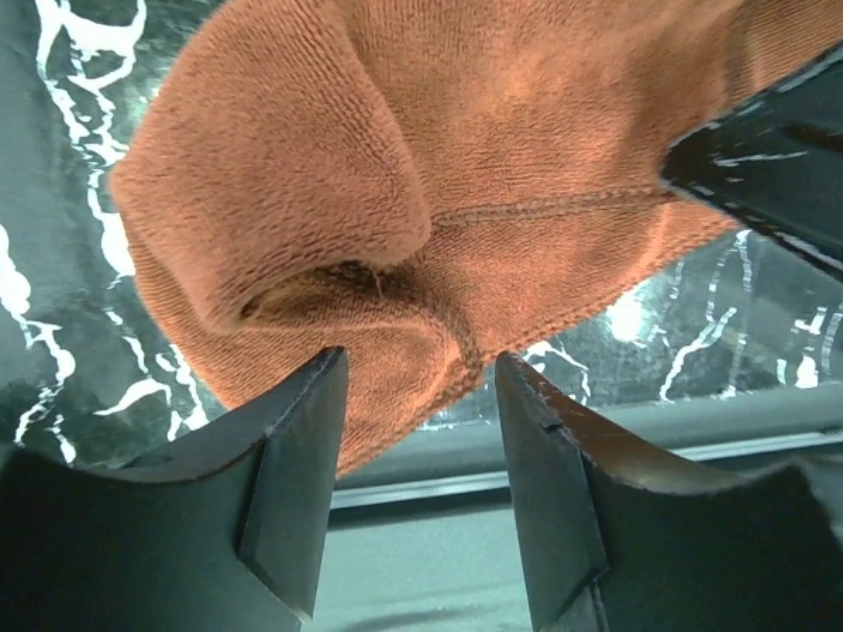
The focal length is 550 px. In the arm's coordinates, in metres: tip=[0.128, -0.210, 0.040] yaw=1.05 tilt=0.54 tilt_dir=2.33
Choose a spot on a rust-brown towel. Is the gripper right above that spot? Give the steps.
Rust-brown towel: at (392, 162)
Spot straight below the gripper: (410, 338)
Gap right in the image ~ -0.008 m
Gap up in the image ~ 0.056 m
Image right, in the arm's axes = (cos(yaw), sin(yaw)) = (cos(1.05), sin(1.05)) = (0.498, 0.867)
Image up, in the arm's axes = (-sin(yaw), cos(yaw)) = (-0.867, 0.498)
Move = gap right * image right + gap up * image up = -0.008 * (0.498, 0.867) + 0.056 * (-0.867, 0.498) = (-0.053, 0.021) m
New position = tip + move = (0.128, -0.210) + (-0.053, 0.021) = (0.075, -0.189) m
Distance to move = sqrt((-0.053)**2 + 0.021**2) = 0.057 m
Lined up (within 0.02 m)? 0.057 >= 0.02, so no
